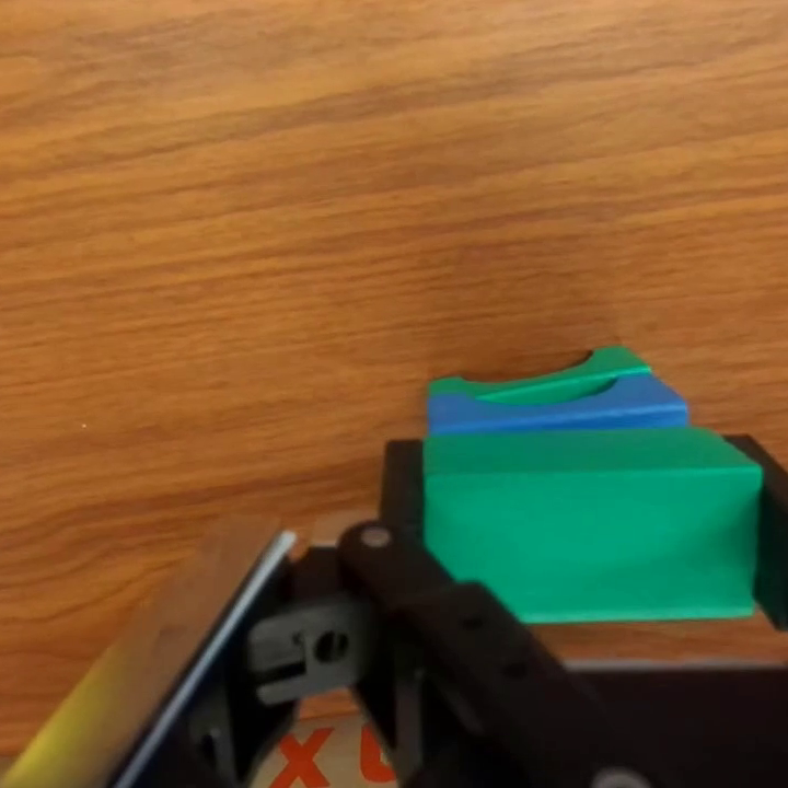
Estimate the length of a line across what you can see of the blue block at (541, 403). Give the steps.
Actual size ≈ 6.2 cm
Edge pixels: (428, 407), (682, 399)
Size in the image = √((682 - 428)² + (407 - 399)²) = 254 px
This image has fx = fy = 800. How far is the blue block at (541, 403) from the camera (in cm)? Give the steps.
Depth = focal length × actual size / size in the image = 800 × 6.2 / 254 = 19.5 cm
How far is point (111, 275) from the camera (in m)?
0.231
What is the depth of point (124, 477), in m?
0.247
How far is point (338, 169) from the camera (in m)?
0.224
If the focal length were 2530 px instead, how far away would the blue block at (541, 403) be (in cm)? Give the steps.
Depth = focal length × actual size / size in the image = 2530 × 6.2 / 254 = 61.8 cm
